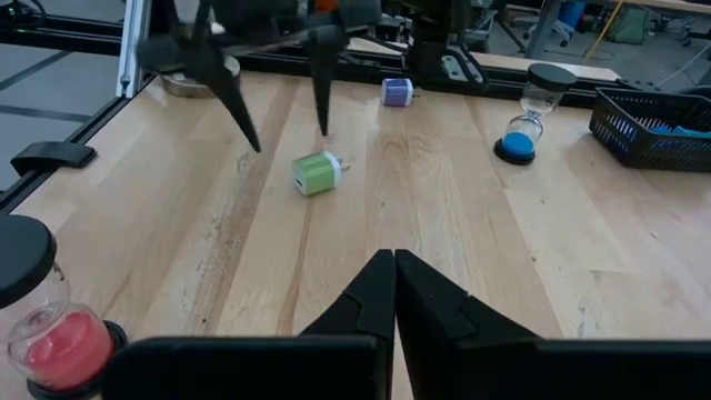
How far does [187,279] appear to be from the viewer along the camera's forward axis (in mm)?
251

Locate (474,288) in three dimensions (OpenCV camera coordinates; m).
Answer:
(0.089, 0.065, 0.272)

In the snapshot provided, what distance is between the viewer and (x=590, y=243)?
12.64 inches

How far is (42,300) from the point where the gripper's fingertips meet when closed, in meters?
0.149

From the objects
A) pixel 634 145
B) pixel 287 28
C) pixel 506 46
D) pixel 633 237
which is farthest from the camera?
pixel 506 46

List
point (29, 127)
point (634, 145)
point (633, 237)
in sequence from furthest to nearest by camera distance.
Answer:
point (29, 127) > point (634, 145) > point (633, 237)

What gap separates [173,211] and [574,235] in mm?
353

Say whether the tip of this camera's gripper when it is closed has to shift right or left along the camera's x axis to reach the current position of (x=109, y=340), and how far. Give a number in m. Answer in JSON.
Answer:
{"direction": "left", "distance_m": 0.149}

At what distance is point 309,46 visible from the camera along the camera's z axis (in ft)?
0.956

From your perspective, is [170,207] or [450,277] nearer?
[450,277]

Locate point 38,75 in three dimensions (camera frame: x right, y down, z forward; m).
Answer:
(-1.771, -0.705, 1.988)

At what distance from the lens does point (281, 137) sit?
0.394 m

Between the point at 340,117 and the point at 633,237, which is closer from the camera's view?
the point at 633,237

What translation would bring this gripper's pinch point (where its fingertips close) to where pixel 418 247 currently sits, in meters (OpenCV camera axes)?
(0.040, 0.019, 0.187)

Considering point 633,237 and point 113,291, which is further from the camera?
point 633,237

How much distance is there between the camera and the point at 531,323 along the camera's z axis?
0.254 meters

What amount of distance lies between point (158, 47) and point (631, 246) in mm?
425

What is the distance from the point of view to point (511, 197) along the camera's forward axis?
1.174ft

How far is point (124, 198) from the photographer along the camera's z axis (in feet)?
0.988

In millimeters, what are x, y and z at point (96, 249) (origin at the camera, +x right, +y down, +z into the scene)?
(-190, 35, 261)

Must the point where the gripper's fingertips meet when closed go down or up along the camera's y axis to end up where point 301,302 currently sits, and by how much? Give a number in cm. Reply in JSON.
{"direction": "down", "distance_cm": 5.1}

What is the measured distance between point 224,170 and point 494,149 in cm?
29.7

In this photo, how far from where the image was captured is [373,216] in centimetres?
31.7

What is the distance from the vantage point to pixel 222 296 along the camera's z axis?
0.801 feet

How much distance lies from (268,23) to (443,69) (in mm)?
323

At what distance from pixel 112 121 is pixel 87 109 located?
181.2 centimetres

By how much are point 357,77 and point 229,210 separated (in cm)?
29.6
